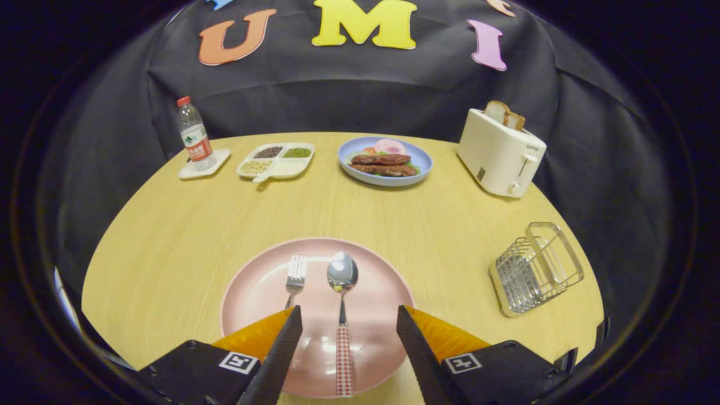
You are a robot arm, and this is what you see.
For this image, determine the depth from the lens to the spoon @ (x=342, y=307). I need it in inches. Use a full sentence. The estimated depth of the spoon @ (x=342, y=307) from the camera is 8.2 in.
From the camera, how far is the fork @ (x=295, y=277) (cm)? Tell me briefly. The fork @ (x=295, y=277) is at a depth of 23.6 cm.
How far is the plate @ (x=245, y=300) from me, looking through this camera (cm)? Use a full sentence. From where the picture was taken, the plate @ (x=245, y=300) is about 19.4 cm away.
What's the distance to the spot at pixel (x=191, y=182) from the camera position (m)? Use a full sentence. The spot at pixel (x=191, y=182) is at a depth of 0.404 m.
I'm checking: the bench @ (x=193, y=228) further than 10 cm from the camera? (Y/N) Y
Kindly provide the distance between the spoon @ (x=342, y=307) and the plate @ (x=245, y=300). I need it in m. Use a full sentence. The straight-line distance between the spoon @ (x=342, y=307) and the plate @ (x=245, y=300) is 0.116 m.
